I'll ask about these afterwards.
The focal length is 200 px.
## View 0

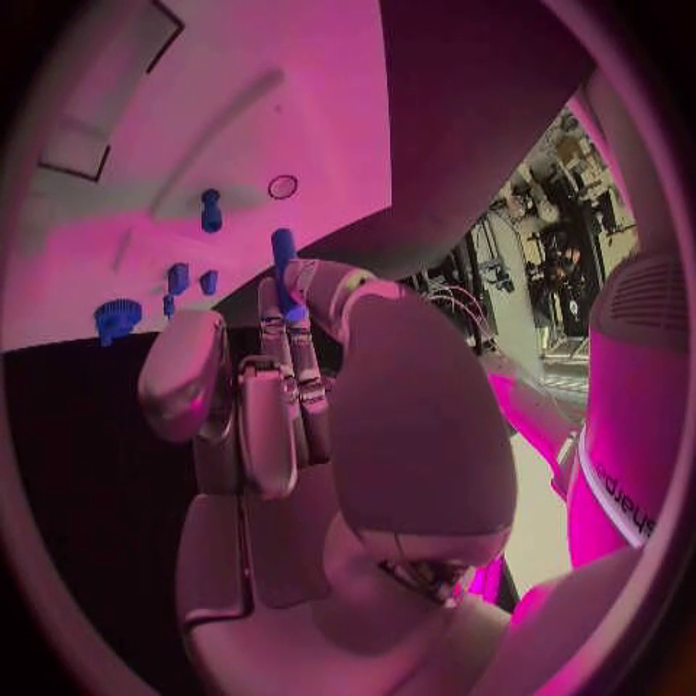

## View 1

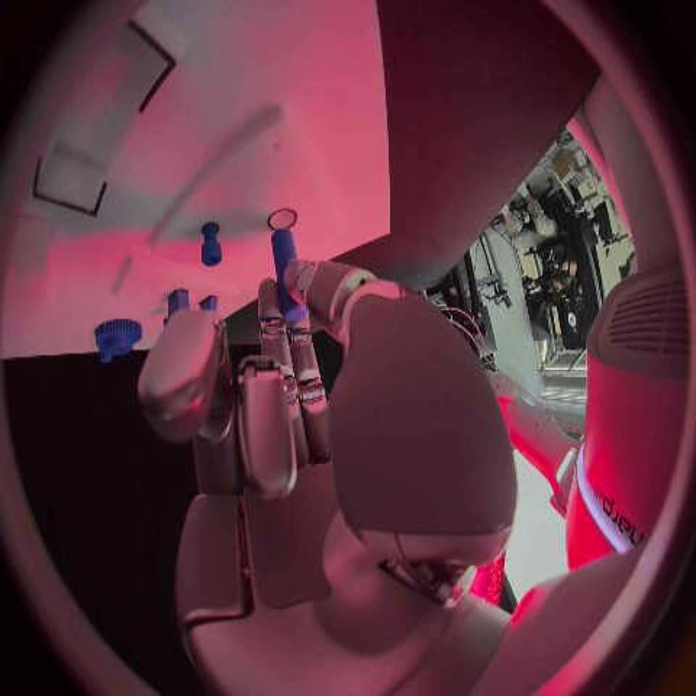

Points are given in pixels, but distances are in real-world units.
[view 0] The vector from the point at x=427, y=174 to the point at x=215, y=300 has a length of 310mm.
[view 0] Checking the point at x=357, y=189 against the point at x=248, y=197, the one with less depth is the point at x=248, y=197.
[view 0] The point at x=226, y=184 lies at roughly 97mm from the camera.
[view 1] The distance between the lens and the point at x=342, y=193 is 133mm.
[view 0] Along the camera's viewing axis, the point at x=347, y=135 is 102mm out.
